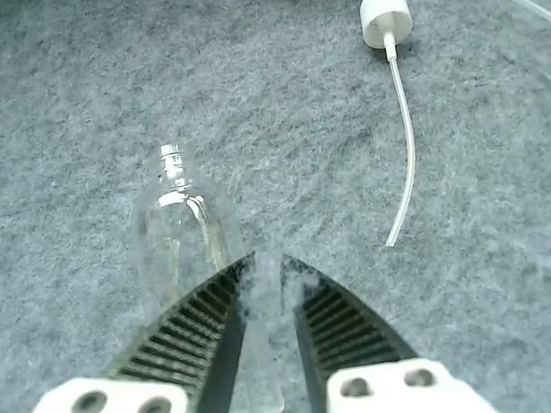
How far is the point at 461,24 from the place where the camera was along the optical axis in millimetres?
199

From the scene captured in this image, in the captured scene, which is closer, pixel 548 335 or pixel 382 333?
pixel 382 333

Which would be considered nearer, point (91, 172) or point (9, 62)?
point (91, 172)

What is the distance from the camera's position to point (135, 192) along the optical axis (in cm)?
19.4

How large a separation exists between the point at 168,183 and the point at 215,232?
35 millimetres

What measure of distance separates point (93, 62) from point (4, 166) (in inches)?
2.91

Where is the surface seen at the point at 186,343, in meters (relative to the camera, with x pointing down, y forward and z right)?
(0.032, 0.094, -0.021)

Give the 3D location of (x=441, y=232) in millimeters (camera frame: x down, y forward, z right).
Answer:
(11, 166, 69)

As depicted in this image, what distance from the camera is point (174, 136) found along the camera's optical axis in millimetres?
201

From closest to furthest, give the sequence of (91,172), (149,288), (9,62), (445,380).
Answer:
(445,380)
(149,288)
(91,172)
(9,62)

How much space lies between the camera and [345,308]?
0.340ft

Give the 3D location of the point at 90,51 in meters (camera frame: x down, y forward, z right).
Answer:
(-0.089, 0.229, -0.106)

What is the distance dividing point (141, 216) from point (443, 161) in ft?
0.461

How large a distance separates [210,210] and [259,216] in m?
0.024

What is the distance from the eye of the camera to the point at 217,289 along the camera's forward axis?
0.115 metres

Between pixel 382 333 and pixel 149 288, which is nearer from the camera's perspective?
pixel 382 333

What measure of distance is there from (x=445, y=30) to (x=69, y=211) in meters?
0.206

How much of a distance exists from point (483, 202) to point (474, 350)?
60 mm

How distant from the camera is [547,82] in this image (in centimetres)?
18.2

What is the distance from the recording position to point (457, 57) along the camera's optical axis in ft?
0.633

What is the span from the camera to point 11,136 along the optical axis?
0.218 metres

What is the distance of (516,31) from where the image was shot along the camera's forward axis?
19.3 centimetres

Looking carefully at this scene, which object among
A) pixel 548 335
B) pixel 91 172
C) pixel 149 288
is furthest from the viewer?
pixel 91 172
